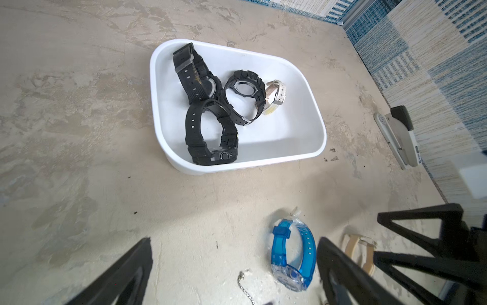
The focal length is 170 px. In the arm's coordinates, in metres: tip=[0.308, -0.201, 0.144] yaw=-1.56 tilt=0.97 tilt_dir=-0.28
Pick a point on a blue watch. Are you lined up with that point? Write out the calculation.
Blue watch: pixel (295, 278)
Spot straight below the gripper: (194, 239)
Gap right in the picture ≈ 0.114 m
Gap up in the picture ≈ -0.038 m
Picture right, in the arm's axes = (cos(yaw), sin(yaw)) = (cos(-1.56), sin(-1.56)) = (0.011, -1.000)
Picture up, in the arm's axes = (-sin(yaw), cos(yaw)) = (1.000, 0.011)
Move = gap right × picture right + gap up × picture up = 0.114 × (0.011, -1.000) + (-0.038) × (1.000, 0.011) = (-0.037, -0.114) m
Target = tip + move = (0.308, -0.201) + (-0.037, -0.114) = (0.271, -0.315) m
Distance to move = √((-0.037)² + (-0.114)²) = 0.120 m
Lined up (within 0.02 m)? 0.120 ≥ 0.02, so no
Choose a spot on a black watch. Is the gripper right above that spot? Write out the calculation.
Black watch: pixel (222, 155)
Spot straight below the gripper: (194, 239)
Gap right in the picture ≈ 0.013 m
Gap up in the picture ≈ 0.080 m
Picture right, in the arm's axes = (cos(yaw), sin(yaw)) = (cos(-1.56), sin(-1.56)) = (0.011, -1.000)
Picture up, in the arm's axes = (-sin(yaw), cos(yaw)) = (1.000, 0.011)
Move = gap right × picture right + gap up × picture up = 0.013 × (0.011, -1.000) + 0.080 × (1.000, 0.011) = (0.080, -0.012) m
Target = tip + move = (0.308, -0.201) + (0.080, -0.012) = (0.388, -0.213) m
Distance to move = √(0.080² + (-0.012)²) = 0.081 m
Lined up (within 0.02 m)? 0.081 ≥ 0.02, so no
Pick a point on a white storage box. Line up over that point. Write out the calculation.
White storage box: pixel (286, 136)
Spot straight below the gripper: (194, 239)
Gap right in the picture ≈ 0.152 m
Gap up in the picture ≈ 0.158 m
Picture right, in the arm's axes = (cos(yaw), sin(yaw)) = (cos(-1.56), sin(-1.56)) = (0.011, -1.000)
Picture up, in the arm's axes = (-sin(yaw), cos(yaw)) = (1.000, 0.011)
Move = gap right × picture right + gap up × picture up = 0.152 × (0.011, -1.000) + 0.158 × (1.000, 0.011) = (0.160, -0.150) m
Target = tip + move = (0.308, -0.201) + (0.160, -0.150) = (0.468, -0.351) m
Distance to move = √(0.160² + (-0.150)²) = 0.219 m
Lined up before moving (within 0.02 m)? 0.219 ≥ 0.02, so no
